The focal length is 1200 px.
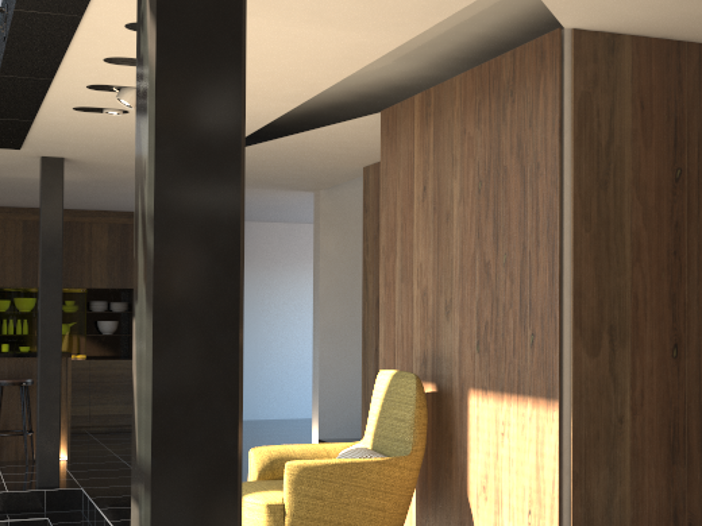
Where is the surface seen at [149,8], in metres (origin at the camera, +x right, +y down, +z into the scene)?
(-0.37, -0.47, 2.24)

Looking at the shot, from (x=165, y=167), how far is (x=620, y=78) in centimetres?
360

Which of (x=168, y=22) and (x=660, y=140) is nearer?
(x=168, y=22)

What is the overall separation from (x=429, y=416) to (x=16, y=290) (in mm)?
9496

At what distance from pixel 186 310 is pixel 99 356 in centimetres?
1379

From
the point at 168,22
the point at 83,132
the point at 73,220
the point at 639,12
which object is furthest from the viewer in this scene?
the point at 73,220

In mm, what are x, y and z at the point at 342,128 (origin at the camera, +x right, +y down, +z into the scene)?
(-56, -926, 8315)

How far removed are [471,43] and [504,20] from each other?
1.88 ft

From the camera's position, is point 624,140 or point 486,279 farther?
point 486,279

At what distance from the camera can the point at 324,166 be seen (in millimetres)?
10394

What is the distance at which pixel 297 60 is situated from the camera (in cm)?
613

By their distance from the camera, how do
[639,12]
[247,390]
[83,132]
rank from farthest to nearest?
[247,390] > [83,132] > [639,12]

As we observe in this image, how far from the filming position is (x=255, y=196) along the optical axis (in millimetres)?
13011

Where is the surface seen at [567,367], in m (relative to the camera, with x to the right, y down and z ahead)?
(0.97, 0.47, 5.28)

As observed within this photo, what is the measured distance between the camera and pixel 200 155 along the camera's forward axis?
2.25 metres

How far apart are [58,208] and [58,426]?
178 cm

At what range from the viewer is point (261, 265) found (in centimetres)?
1647

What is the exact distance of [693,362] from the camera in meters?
5.46

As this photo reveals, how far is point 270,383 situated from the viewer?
16.4 m

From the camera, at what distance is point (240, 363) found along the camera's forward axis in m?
2.26

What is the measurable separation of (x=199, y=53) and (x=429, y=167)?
4567 mm

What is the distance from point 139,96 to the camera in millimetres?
2337

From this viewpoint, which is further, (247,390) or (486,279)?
(247,390)
